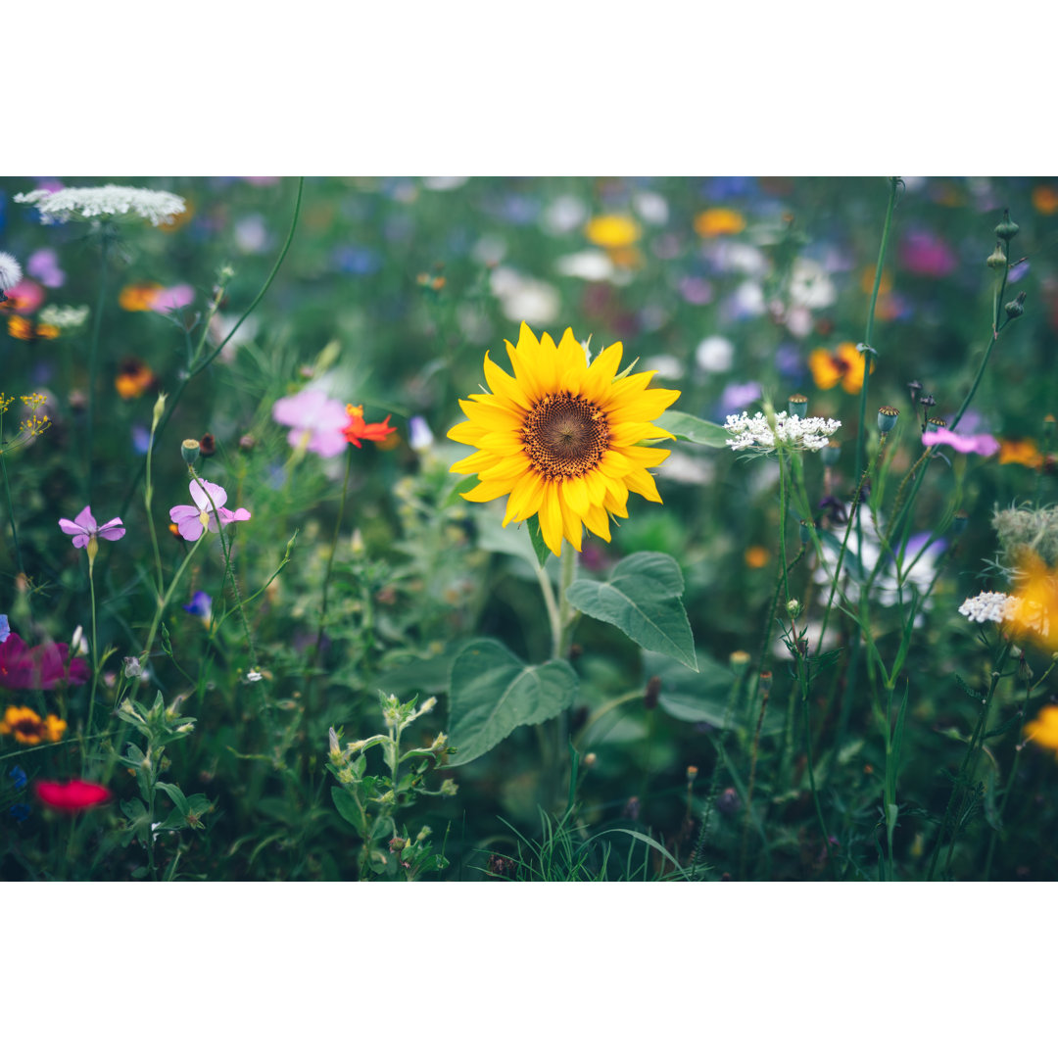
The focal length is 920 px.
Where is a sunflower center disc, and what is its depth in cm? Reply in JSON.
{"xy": [565, 436], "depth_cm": 48.3}
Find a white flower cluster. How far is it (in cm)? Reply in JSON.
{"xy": [104, 203], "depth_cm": 51.4}
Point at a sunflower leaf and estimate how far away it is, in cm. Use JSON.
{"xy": [501, 697], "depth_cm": 51.2}
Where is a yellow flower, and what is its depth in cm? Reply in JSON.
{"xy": [563, 436], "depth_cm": 48.3}
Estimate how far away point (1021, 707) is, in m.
0.567
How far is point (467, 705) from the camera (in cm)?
50.4
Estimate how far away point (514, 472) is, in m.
0.478
